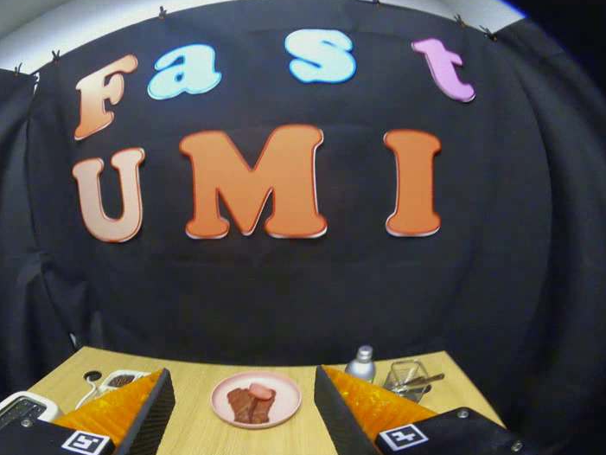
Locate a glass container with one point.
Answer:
[405,378]

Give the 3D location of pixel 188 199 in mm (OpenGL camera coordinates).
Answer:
(-299, 91, -704)

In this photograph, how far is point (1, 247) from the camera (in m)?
0.570

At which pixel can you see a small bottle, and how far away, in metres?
[362,363], 0.449 metres

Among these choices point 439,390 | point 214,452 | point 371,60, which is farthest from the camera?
point 371,60

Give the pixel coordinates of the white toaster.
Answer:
(14,415)

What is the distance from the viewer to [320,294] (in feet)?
2.377

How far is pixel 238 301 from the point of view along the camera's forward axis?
732mm

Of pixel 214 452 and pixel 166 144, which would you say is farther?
pixel 166 144

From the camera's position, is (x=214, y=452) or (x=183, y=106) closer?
(x=214, y=452)

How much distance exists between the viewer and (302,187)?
2.270ft

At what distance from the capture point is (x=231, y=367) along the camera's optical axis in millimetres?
635

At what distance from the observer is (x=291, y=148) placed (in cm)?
68.1

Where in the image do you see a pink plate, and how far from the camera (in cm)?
(234,411), 44.8 cm

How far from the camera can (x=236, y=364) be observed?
75.6 cm

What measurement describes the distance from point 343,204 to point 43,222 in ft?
3.389

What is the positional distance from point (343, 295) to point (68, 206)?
37.39 inches

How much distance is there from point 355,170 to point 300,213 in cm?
18.6

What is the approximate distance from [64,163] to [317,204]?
85.9 centimetres

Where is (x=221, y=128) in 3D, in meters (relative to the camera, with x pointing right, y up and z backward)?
(-0.198, 0.303, -0.682)

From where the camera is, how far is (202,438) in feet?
1.213
